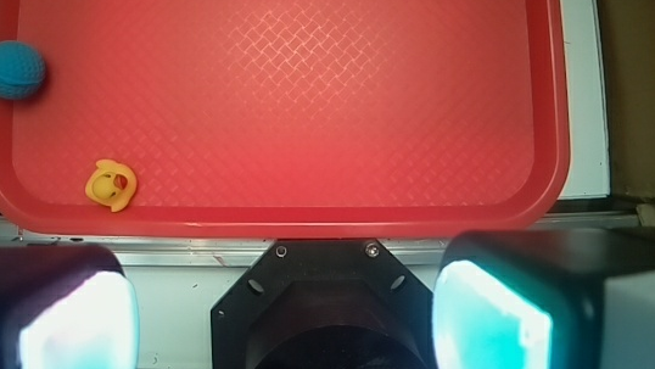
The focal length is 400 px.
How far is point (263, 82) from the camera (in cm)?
28.3
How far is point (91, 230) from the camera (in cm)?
26.7
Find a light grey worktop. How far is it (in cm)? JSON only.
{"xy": [583, 71], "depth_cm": 28.5}
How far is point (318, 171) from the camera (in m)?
0.277
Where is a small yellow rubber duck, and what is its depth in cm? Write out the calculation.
Location: (111, 185)
Endpoints: (101, 205), (122, 163)
Size in the image = √((122 - 101)² + (205 - 163)²) = 47 px
Real size ≈ 3.1 cm
Depth = focal length × real size / size in the image = 400 × 3.1 / 47 = 26.4 cm
